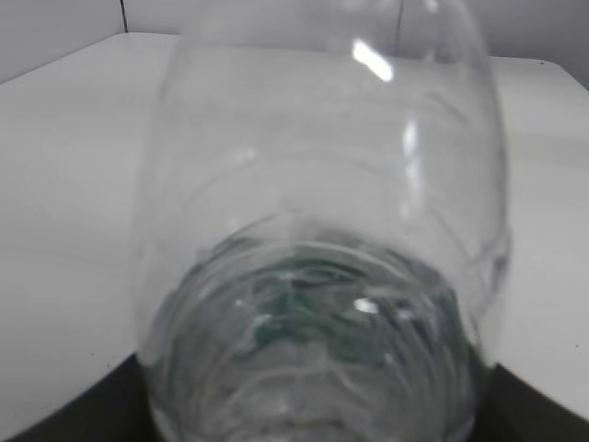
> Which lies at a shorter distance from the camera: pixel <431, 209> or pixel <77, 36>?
pixel <431, 209>
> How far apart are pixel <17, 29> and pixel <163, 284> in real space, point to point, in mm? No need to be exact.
366
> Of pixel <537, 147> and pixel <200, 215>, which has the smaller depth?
pixel <200, 215>
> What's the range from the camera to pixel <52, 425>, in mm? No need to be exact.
70
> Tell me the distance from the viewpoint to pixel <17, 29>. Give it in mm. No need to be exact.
432
